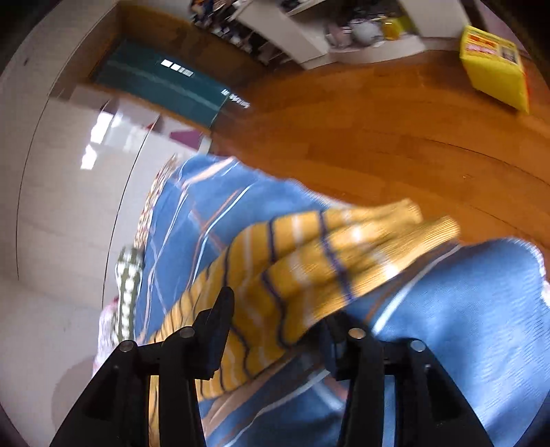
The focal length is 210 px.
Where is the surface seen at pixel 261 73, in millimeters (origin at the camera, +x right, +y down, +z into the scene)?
(-118, -1807, 1832)

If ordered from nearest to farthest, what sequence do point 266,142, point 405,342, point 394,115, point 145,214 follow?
point 405,342, point 394,115, point 145,214, point 266,142

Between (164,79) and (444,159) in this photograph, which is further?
(164,79)

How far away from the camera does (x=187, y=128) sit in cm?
219.8

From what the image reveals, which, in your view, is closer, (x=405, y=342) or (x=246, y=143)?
(x=405, y=342)

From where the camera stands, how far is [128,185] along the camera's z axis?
1.675m

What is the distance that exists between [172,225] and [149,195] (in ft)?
3.106

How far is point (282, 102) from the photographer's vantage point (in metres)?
1.276

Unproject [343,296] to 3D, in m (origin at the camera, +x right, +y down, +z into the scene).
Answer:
(0.032, 0.028, 0.089)

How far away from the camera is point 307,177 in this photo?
907mm

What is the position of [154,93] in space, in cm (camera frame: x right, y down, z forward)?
(-157.1, -190.6, 200.6)

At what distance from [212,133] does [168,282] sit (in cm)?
247.3

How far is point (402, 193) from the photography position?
1.858ft

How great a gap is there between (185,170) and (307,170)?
0.601 metres

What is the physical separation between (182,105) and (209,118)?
17.77 inches

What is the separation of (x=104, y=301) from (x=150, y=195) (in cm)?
167.0

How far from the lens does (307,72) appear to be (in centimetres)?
115.5

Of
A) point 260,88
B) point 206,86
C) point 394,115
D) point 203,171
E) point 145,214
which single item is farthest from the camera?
point 206,86

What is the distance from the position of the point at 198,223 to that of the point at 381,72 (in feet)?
3.512

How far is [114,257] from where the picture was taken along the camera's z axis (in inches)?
68.44

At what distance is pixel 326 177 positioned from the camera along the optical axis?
32.54 inches

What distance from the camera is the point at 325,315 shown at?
8.9 centimetres

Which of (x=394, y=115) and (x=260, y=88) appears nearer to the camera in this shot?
(x=394, y=115)
